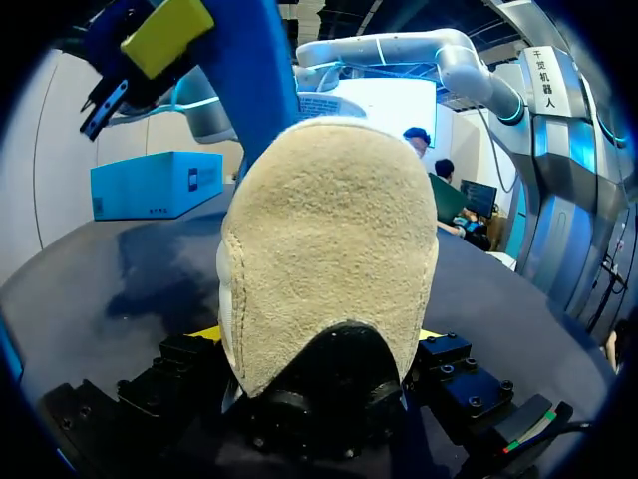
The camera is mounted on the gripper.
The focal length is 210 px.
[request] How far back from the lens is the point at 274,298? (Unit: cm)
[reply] Estimated at 5.6 centimetres.
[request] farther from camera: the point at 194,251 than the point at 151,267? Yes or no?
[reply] yes
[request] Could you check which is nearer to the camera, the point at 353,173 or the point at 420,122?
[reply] The closer one is the point at 353,173.
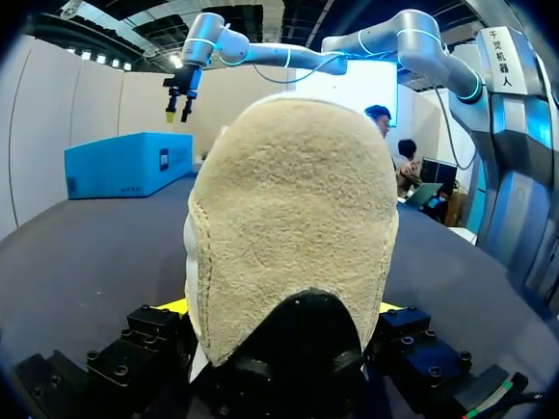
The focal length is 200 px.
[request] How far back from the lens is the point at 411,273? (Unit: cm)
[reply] Estimated at 18.1 centimetres.
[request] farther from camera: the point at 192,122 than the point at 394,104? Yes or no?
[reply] yes
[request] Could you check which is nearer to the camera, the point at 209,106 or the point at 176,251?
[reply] The closer one is the point at 176,251.
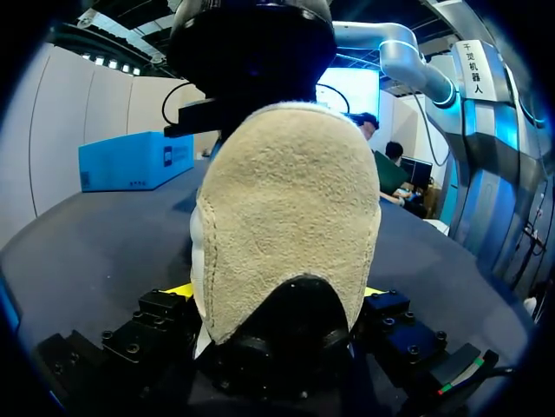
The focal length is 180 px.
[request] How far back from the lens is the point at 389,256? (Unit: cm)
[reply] Estimated at 19.6 centimetres.
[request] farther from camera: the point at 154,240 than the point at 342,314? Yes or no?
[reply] yes
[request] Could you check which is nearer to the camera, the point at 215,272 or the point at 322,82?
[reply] The closer one is the point at 215,272.
